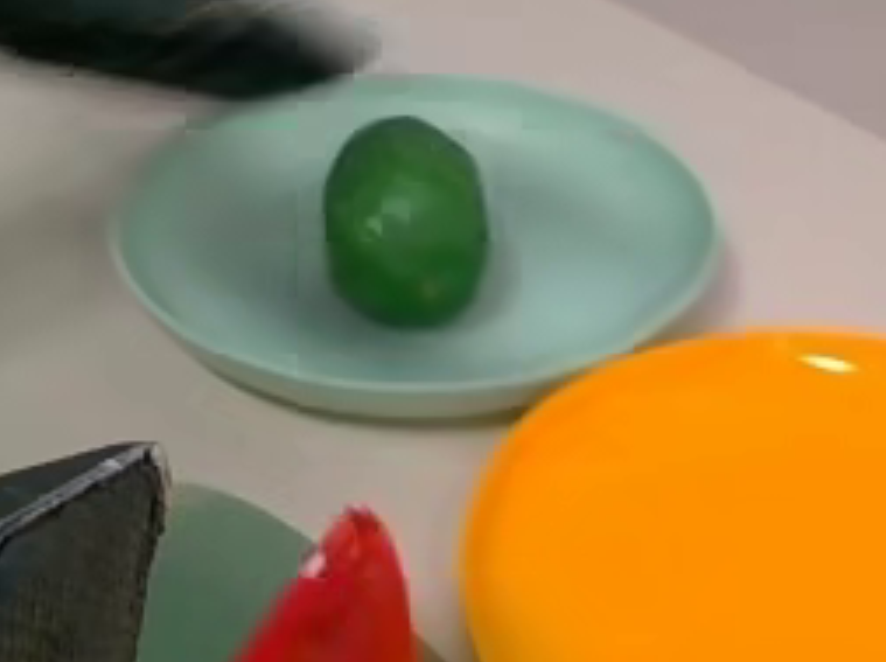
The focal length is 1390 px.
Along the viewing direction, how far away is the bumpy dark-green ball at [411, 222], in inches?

Close to 16.3 inches.

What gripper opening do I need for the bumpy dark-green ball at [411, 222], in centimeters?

Looks like 5.0 centimeters.

